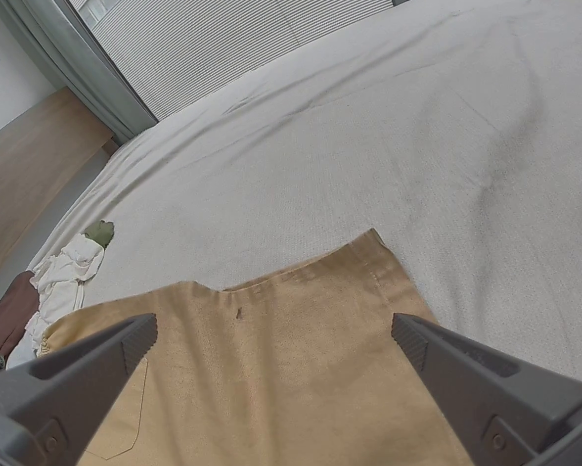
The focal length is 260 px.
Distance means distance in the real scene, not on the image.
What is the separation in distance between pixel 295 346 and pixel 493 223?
6.54 inches

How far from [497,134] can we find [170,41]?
130.1cm

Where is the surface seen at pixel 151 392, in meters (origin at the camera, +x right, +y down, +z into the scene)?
(-0.116, 0.142, 0.188)

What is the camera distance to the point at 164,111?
116.2cm

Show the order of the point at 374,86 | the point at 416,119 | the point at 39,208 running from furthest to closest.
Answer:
1. the point at 39,208
2. the point at 374,86
3. the point at 416,119

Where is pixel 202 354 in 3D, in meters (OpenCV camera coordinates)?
(-0.065, 0.094, 0.182)

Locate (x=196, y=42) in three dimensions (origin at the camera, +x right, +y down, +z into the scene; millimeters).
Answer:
(-426, -851, 916)

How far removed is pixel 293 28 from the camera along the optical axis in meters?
0.879

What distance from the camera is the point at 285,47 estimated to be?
93.9 centimetres

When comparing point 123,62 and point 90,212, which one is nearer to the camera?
point 90,212

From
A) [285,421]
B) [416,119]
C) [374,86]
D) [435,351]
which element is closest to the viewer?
[435,351]

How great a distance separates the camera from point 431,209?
0.642 feet

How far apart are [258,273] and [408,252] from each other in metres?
0.131

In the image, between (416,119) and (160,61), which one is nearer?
(416,119)

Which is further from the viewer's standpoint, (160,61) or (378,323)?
(160,61)

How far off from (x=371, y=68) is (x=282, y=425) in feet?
1.697

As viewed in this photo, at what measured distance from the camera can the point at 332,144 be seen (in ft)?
1.029

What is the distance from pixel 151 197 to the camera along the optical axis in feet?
1.607

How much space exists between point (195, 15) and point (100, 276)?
1.115m

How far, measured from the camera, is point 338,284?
0.187 meters

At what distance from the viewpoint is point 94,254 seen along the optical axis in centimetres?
43.1

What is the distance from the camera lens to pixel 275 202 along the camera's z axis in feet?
0.971

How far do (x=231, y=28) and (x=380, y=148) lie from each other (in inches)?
41.63
